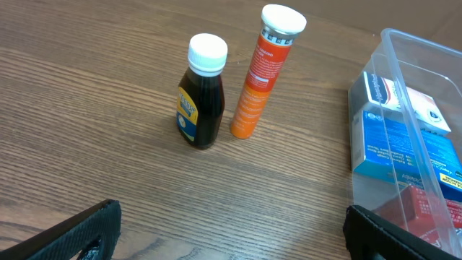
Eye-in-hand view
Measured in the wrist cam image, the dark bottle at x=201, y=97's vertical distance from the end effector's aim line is 1.0 centimeters up.
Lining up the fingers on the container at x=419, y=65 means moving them 26.4 centimeters to the right and 1.1 centimeters up.
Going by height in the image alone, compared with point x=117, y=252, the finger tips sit higher.
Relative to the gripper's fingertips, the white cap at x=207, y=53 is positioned 1.7 centimeters to the left, 4.8 centimeters up and 10.9 centimeters forward.
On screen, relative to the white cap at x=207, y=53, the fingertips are lower.
